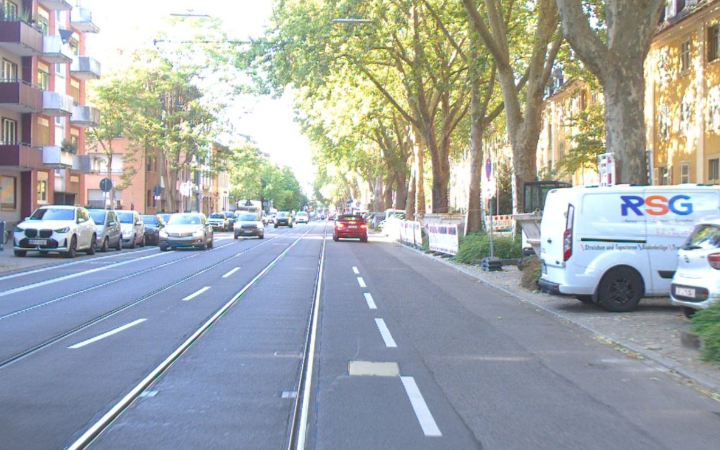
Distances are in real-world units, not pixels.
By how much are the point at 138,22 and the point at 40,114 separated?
27045 mm

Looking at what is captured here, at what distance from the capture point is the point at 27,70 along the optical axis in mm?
49873

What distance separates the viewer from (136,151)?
260 feet

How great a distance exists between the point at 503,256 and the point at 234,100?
52.2 meters

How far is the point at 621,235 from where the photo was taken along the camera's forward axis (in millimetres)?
15833

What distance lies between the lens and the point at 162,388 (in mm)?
8354

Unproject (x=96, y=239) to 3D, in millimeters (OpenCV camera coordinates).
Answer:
(-9541, 515, 35457)

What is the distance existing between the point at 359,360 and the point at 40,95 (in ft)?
141

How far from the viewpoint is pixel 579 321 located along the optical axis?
48.0 ft

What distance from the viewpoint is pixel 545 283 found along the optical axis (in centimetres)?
1660

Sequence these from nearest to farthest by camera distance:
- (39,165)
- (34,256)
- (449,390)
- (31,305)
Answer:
(449,390)
(31,305)
(34,256)
(39,165)

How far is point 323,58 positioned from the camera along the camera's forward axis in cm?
5019

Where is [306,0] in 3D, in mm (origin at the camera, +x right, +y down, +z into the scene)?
(-2684, -10631, 48736)

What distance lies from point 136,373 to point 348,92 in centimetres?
4719

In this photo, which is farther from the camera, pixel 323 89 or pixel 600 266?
pixel 323 89

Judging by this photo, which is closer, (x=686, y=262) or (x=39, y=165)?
(x=686, y=262)

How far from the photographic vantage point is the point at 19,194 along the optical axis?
4955 cm

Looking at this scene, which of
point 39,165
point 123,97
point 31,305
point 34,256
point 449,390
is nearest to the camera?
point 449,390

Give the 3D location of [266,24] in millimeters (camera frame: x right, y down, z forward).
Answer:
(-5420, -11087, 56809)

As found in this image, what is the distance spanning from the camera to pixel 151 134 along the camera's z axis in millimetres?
73412

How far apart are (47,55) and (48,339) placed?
42.7m

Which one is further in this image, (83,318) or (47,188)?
(47,188)

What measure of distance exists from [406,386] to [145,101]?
218ft
